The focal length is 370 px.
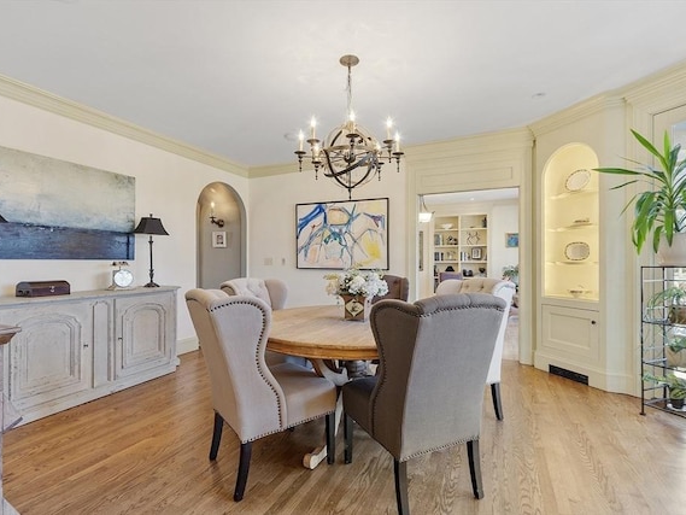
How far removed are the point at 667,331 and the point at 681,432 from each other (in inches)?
30.4

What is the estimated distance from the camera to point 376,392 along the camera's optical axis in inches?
66.8

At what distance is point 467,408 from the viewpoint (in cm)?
172

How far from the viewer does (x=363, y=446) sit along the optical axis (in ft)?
7.45

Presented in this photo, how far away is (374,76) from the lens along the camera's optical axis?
9.00ft

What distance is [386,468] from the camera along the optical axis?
203 cm

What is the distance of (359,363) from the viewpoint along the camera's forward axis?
2758mm

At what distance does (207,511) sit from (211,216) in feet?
15.3

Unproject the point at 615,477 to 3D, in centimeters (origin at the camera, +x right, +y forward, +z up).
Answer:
(142, 191, -114)

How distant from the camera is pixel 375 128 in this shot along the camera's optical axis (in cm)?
383

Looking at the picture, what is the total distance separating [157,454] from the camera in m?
2.20

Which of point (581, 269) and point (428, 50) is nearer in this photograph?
point (428, 50)

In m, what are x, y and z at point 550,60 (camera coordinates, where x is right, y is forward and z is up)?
(1.44, 2.56, 1.37)

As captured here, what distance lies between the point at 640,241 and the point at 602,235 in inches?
22.8

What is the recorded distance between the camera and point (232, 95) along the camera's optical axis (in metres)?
3.09

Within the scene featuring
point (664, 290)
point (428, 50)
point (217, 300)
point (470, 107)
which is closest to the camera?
point (217, 300)

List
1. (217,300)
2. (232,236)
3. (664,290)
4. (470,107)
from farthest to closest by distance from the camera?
1. (232,236)
2. (470,107)
3. (664,290)
4. (217,300)

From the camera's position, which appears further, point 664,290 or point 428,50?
point 664,290

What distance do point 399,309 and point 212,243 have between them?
484 centimetres

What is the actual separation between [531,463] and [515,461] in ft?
0.26

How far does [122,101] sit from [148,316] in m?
1.91

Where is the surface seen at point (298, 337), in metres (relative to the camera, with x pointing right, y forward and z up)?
(-0.24, 2.01, -0.43)

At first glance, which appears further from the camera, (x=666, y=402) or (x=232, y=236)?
(x=232, y=236)
